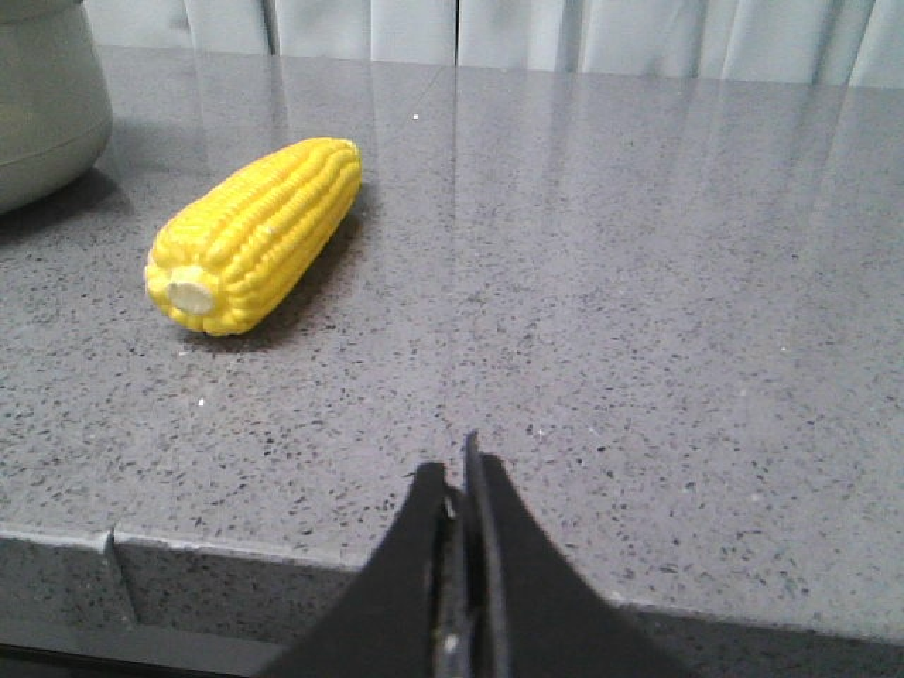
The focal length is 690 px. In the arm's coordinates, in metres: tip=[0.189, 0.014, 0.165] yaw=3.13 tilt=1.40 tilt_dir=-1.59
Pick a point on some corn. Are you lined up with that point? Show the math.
Corn: pixel (253, 233)
Spot straight below the gripper: below the image
Error right in the image: about -0.076 m
Error up in the image: about 0.158 m
Image right, in the arm's axes = (cos(yaw), sin(yaw)) = (cos(3.13), sin(3.13)) = (-1.000, 0.012)
Image up, in the arm's axes = (-sin(yaw), cos(yaw)) = (-0.012, -1.000)
Move = error right * image right + error up * image up = -0.076 * (-1.000, 0.012) + 0.158 * (-0.012, -1.000) = (0.074, -0.159) m
New position = tip + move = (0.189, 0.014) + (0.074, -0.159) = (0.263, -0.145) m
Length of the move = sqrt(0.074^2 + (-0.159)^2) = 0.175 m
Lined up (within 0.02 m)? 0.175 >= 0.02, so no
